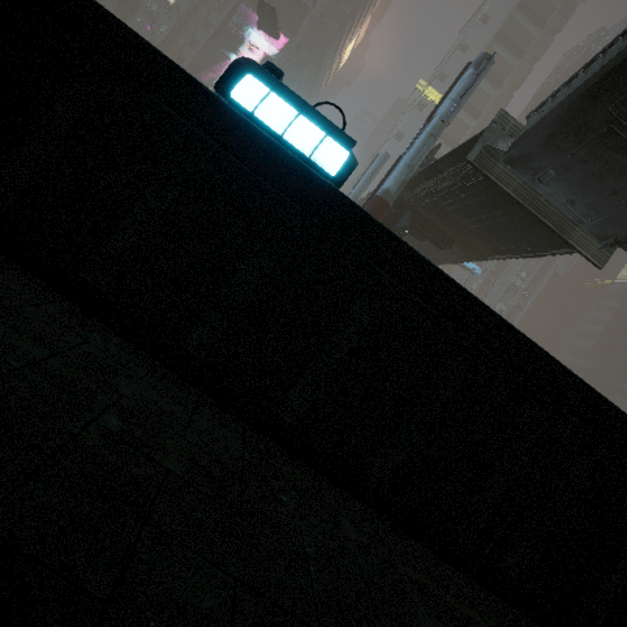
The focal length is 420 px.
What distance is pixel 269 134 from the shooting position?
3.35 m

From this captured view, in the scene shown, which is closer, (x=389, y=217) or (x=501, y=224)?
(x=501, y=224)

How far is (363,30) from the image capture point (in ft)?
249

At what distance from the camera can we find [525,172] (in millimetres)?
12511

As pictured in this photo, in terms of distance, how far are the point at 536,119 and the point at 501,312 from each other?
56448mm

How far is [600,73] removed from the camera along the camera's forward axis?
10171 millimetres

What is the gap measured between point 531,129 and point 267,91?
11.4m

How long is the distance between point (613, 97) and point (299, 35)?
55.9 meters

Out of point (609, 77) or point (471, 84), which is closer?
point (609, 77)

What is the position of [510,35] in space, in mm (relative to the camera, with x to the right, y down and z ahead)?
(30701, -43510, 63724)

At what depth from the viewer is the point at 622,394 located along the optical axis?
69.2 m

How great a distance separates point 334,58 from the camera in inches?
2571

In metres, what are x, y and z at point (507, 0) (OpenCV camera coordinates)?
(31.49, -50.92, 65.83)

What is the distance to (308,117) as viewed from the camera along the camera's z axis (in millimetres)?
3378

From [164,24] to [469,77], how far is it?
51.8 m

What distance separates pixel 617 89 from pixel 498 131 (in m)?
2.99

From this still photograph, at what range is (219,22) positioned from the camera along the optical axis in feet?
170

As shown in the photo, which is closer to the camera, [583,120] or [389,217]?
[583,120]

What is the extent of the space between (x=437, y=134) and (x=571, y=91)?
7.15 meters

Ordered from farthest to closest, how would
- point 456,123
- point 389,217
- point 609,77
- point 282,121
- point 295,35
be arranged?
point 456,123
point 295,35
point 389,217
point 609,77
point 282,121

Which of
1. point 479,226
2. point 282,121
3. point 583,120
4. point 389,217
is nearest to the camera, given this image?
point 282,121

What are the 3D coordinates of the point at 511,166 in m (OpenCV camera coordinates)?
(5.95, -4.47, 12.54)

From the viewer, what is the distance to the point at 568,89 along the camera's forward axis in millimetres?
11537
